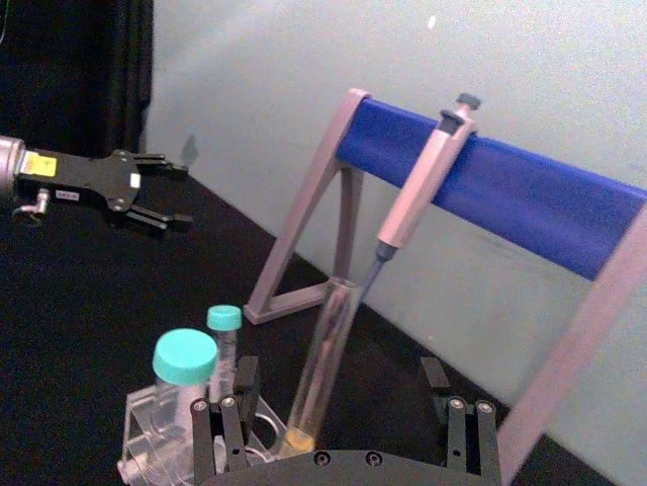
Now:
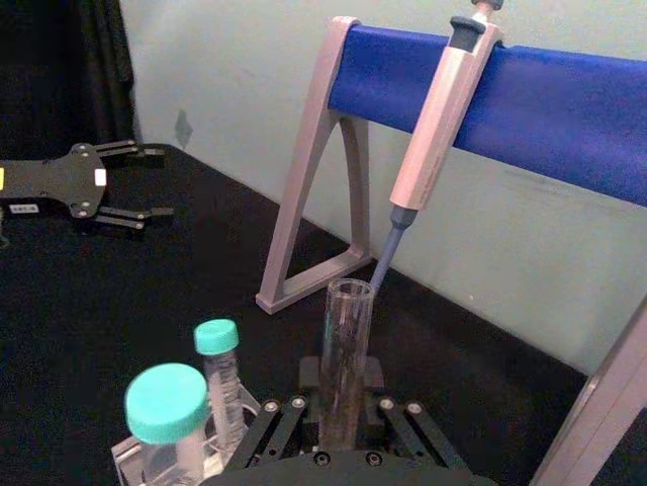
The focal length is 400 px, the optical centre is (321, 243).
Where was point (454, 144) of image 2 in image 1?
[432, 202]
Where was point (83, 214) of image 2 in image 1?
[118, 208]
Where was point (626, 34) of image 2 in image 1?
[566, 143]
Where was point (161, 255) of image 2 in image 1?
[160, 260]
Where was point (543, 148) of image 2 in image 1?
[497, 214]
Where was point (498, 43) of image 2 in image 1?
[473, 133]
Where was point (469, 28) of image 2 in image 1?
[453, 120]
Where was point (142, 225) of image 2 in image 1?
[165, 226]
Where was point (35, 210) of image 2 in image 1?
[76, 198]
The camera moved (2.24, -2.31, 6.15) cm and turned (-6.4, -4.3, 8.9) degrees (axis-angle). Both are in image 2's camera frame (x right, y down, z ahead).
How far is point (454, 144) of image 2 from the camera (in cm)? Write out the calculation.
In image 1: (432, 202)
Lens distortion: small
With the camera's turn undone = (432, 202) rotated by (6.4, 4.3, -8.9) degrees = (456, 135)
Shift in y = 135 − 144 = -9 px, too small to triangulate
Estimated depth ≈ 27.2 cm
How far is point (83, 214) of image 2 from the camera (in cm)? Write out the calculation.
In image 1: (118, 208)
Lens distortion: small
With the camera's turn undone = (118, 208) rotated by (6.4, 4.3, -8.9) degrees = (146, 194)
Shift in x = 146 − 83 = 63 px
Pixels from centre = 146 − 321 = -175 px
Depth = (focal length × move right − pixels from centre × move ahead) ÷ shift = (400 × 2.24 − (-175) × 6.15) ÷ 63 = (896 − (-1076.25)) ÷ 63 = 1972.25 ÷ 63 = 31.3 cm
